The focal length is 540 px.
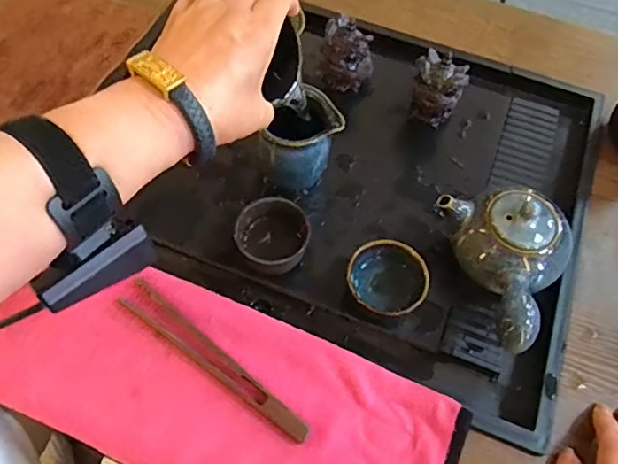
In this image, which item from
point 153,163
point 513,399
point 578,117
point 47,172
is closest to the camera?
point 47,172

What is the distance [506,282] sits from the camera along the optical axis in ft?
1.354

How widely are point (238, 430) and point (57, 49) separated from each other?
0.436 m

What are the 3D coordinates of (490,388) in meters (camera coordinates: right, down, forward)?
(0.146, 0.125, 0.429)

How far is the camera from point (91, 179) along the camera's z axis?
10.73 inches

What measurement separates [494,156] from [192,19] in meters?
0.327

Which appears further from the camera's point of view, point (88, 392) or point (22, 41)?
point (22, 41)

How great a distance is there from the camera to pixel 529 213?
407 mm

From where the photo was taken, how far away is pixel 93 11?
1.927 ft

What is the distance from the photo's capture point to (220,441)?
37.7cm

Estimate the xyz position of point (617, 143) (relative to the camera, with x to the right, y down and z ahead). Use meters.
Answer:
(0.310, -0.089, 0.537)

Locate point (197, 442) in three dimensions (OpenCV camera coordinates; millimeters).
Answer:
(-78, 148, 377)

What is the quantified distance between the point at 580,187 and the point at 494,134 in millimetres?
97

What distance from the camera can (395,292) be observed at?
0.444m

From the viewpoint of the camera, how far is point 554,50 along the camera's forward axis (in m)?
0.601

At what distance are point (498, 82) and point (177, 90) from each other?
0.406 metres

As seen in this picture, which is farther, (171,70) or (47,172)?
(171,70)

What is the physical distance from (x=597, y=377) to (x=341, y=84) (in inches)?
14.20

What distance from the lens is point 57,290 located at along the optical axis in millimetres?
299

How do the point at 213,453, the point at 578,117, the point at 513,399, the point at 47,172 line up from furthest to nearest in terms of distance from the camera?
the point at 578,117, the point at 513,399, the point at 213,453, the point at 47,172

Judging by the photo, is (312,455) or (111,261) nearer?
(111,261)

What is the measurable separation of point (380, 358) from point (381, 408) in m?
0.063

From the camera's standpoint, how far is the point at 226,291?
46.8cm
